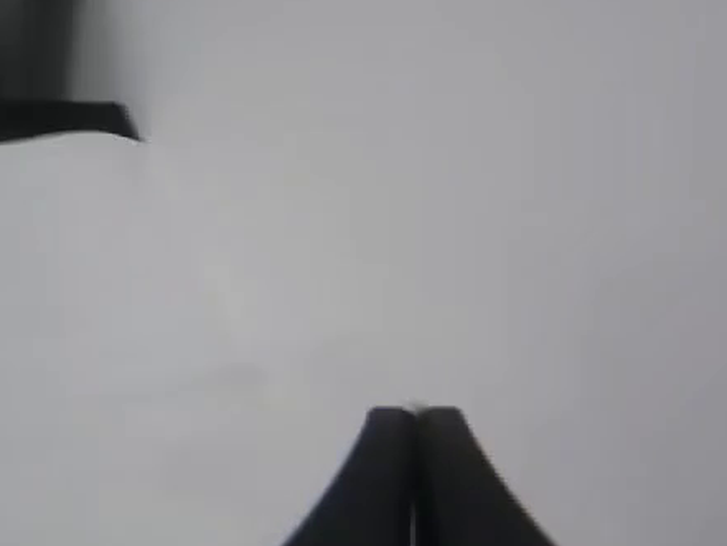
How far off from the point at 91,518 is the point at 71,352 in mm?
134

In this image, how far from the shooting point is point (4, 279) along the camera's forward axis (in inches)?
24.77

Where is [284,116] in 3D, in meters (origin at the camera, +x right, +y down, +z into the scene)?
(-0.050, -0.100, 0.516)

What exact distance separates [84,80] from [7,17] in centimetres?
17.5

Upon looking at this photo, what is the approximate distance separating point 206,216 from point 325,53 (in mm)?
198

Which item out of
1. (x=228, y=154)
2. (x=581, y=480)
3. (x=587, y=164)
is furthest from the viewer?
(x=228, y=154)

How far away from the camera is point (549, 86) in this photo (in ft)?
1.268

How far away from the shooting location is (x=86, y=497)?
1.724ft

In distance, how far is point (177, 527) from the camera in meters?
0.528

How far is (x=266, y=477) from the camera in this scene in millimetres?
565

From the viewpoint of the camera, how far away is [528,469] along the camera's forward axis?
441mm

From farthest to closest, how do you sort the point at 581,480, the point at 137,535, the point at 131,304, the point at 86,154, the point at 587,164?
the point at 86,154 → the point at 131,304 → the point at 137,535 → the point at 581,480 → the point at 587,164

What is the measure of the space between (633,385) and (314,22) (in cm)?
27.6

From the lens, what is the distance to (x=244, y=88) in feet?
1.790

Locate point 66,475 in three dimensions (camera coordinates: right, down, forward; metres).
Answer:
(-0.186, 0.127, 0.532)

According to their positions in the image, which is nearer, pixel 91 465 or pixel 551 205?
pixel 551 205

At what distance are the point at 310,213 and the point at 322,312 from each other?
64 millimetres

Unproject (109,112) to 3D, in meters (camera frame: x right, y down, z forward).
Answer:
(-0.248, -0.157, 0.810)

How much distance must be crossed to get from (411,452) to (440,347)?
36.1 centimetres

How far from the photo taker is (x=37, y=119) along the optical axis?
774 millimetres

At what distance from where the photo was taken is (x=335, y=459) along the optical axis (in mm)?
536

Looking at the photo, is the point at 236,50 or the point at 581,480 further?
the point at 236,50

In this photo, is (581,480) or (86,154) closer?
(581,480)
